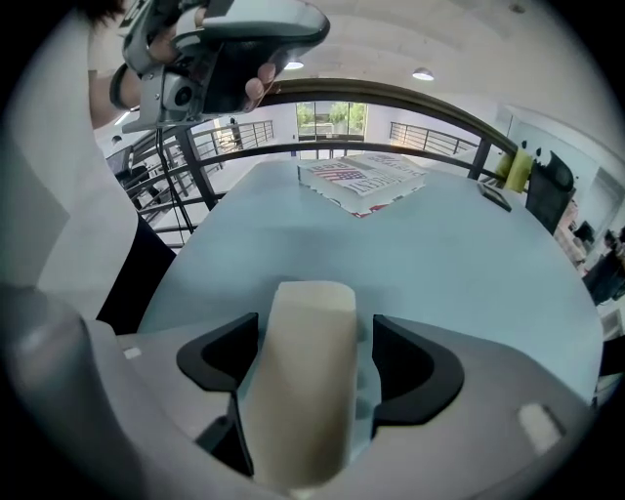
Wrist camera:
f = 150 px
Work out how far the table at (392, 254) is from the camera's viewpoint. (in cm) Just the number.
15.3
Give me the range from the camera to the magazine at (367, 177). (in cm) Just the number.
21.9
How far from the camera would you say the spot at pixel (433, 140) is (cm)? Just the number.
323.8
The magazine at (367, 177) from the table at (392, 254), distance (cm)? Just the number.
13.8
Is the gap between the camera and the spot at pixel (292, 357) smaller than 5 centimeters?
nope
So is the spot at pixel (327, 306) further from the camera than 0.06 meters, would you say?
yep
